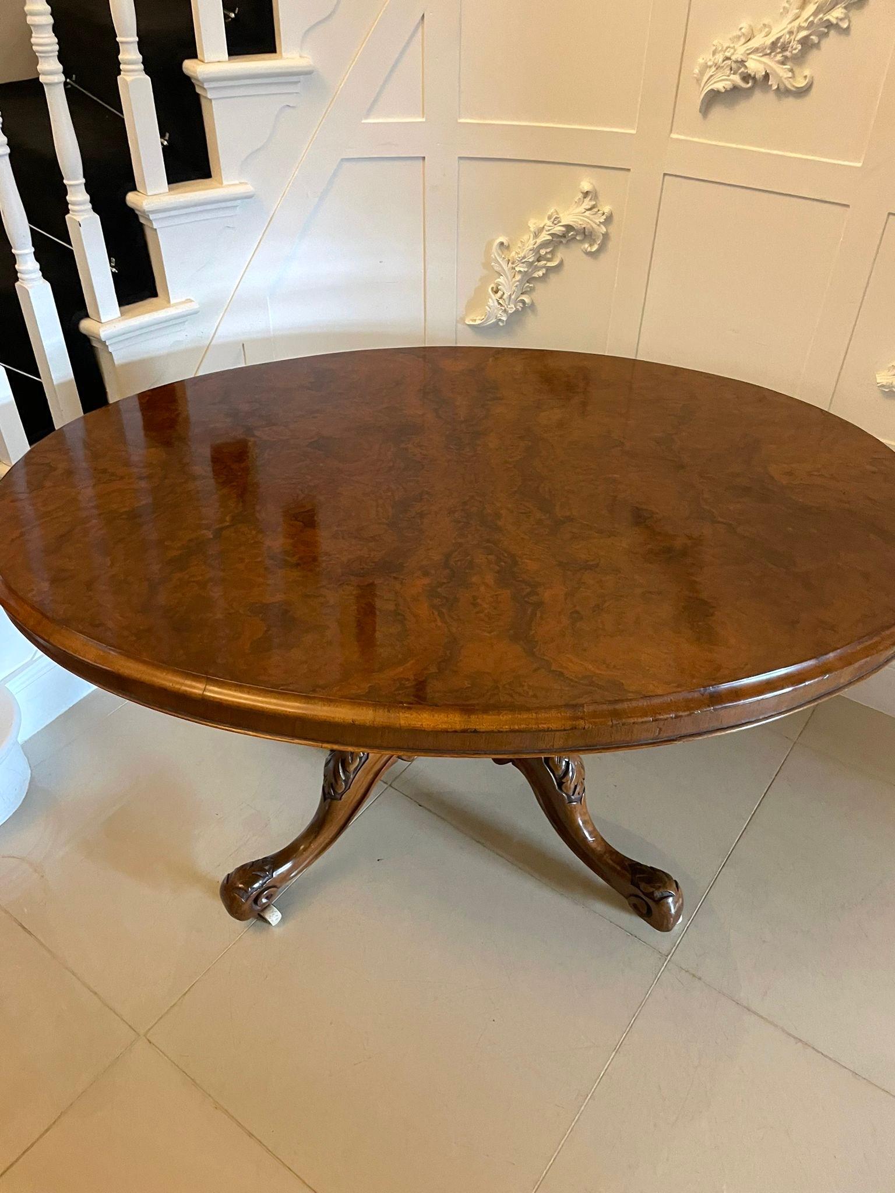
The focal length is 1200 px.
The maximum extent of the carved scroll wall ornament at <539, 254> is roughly 34 centimetres.
